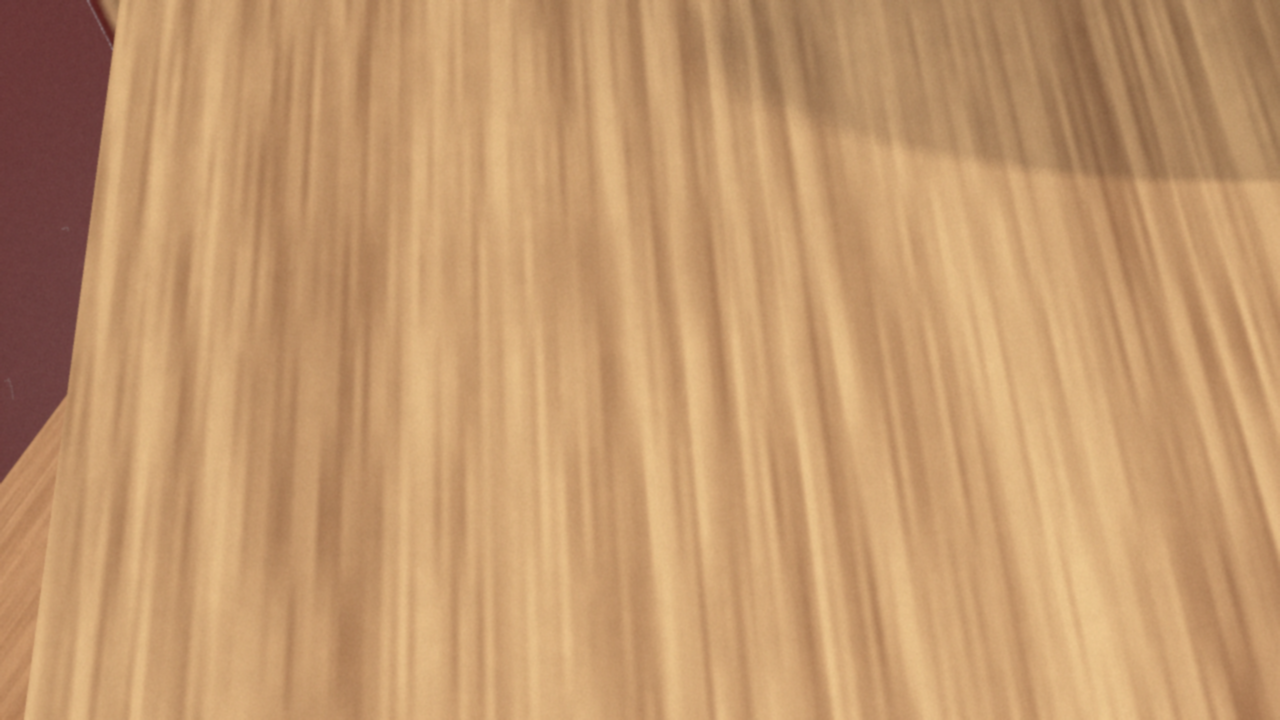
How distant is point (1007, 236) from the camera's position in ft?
0.624

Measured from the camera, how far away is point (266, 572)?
169 mm

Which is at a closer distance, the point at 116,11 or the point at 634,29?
the point at 634,29

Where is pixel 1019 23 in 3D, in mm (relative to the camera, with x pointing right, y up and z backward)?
(55, 49, -207)

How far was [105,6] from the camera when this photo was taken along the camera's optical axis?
33.9 cm

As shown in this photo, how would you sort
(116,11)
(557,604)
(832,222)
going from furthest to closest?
(116,11) > (832,222) > (557,604)

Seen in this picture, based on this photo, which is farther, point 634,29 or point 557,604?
point 634,29

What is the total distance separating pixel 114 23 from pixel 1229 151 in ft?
0.850

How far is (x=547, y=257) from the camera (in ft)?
0.621

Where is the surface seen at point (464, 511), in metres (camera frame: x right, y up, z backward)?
(-0.021, -0.018, -0.173)

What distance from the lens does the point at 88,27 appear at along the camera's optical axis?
1.541 feet

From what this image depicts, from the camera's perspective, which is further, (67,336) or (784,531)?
(67,336)

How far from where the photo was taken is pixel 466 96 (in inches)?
7.94

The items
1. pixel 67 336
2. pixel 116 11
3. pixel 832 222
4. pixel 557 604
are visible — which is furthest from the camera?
pixel 67 336

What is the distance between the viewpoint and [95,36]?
46.8 centimetres

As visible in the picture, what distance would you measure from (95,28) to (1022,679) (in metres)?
0.405

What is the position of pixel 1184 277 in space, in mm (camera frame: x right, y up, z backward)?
(71, 11, -187)

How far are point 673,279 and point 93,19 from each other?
353 mm

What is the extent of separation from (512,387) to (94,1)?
212 millimetres

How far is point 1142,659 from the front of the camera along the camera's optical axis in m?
0.164

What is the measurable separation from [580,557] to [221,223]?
0.068 m

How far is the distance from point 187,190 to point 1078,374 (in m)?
0.120

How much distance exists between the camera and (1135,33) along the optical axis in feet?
0.676
